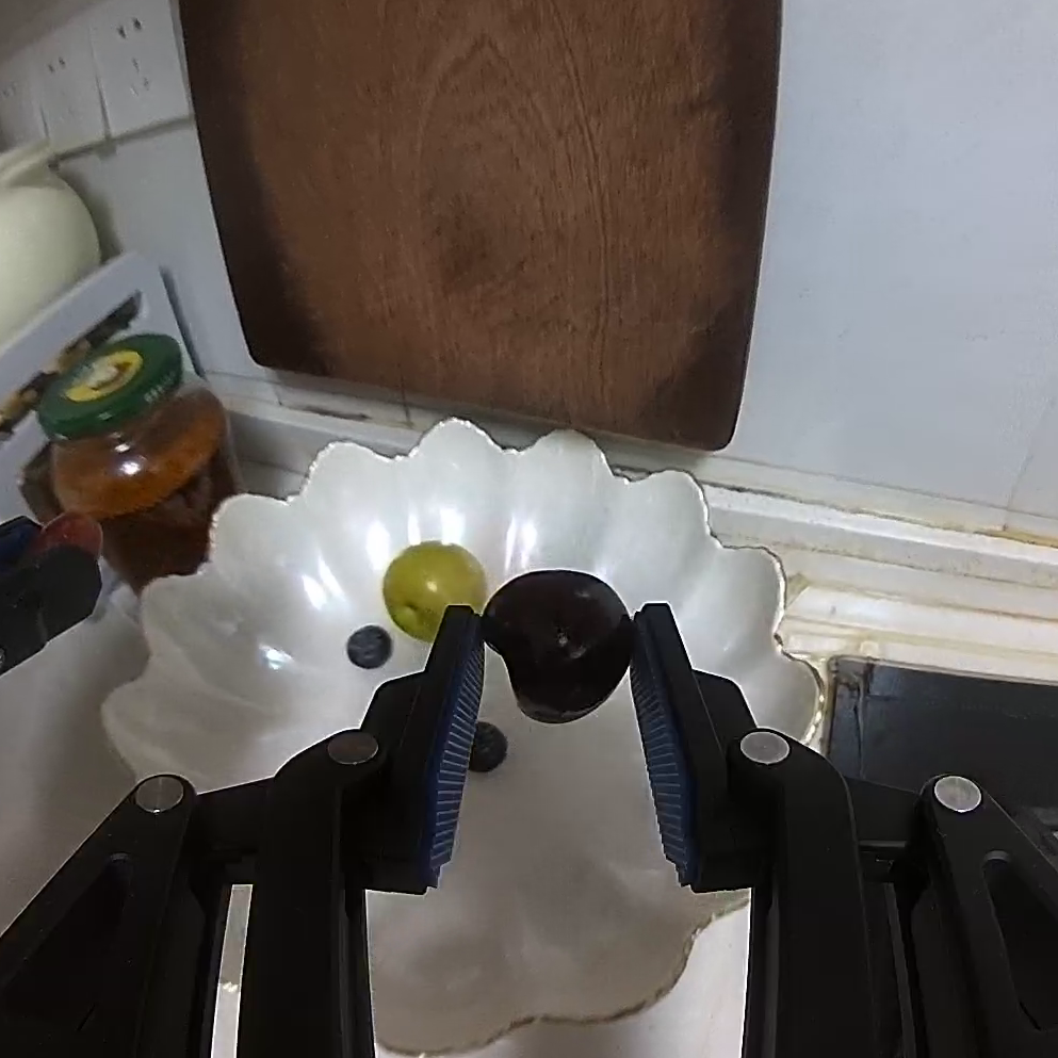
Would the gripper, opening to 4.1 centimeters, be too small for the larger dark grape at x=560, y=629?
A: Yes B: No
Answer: B
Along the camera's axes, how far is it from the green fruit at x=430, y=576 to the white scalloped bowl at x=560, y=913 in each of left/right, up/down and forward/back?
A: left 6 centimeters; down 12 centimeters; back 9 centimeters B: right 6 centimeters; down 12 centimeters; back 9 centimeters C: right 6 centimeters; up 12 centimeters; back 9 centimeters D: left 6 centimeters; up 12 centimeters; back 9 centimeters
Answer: B
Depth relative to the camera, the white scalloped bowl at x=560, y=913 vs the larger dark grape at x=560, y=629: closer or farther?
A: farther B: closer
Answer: A
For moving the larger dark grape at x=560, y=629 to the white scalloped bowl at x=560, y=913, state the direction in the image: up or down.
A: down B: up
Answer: A
